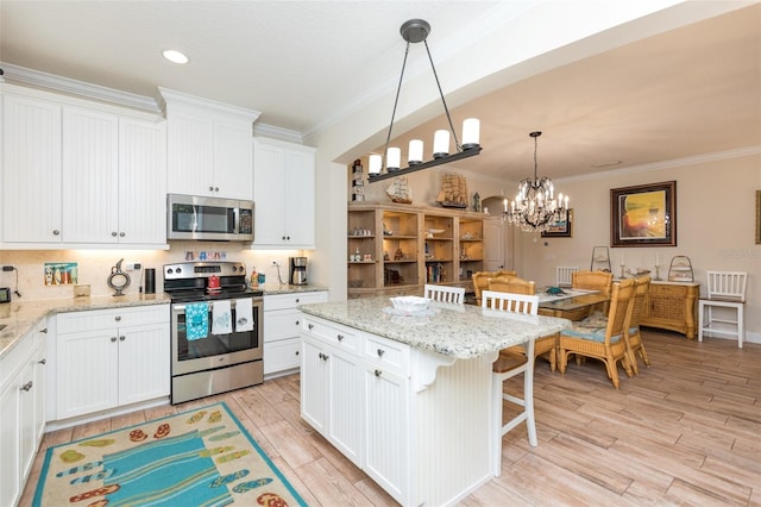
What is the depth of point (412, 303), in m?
2.076
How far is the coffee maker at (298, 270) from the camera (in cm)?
394.5
